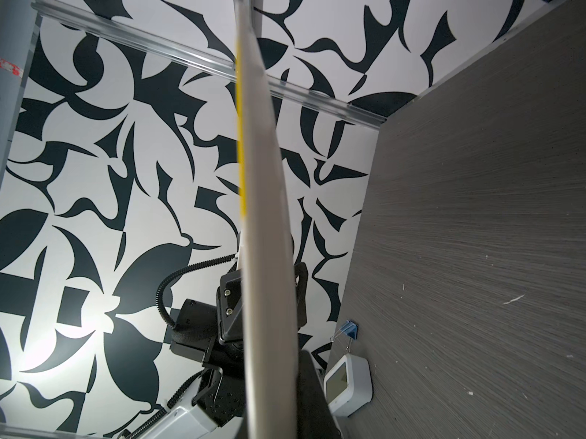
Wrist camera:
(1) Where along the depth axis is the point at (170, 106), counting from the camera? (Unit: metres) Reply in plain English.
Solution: It's about 0.683 m away.
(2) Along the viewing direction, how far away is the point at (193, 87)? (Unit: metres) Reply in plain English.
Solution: Roughly 0.692 m from the viewpoint.
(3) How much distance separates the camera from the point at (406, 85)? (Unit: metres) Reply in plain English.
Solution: Estimated at 0.591 m.
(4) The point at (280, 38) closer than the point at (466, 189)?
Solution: no
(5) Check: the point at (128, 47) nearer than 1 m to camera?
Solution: yes
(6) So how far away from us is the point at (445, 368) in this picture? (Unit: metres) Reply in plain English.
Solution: Roughly 0.338 m.
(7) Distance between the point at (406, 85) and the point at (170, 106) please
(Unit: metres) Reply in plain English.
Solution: Estimated: 0.618 m.
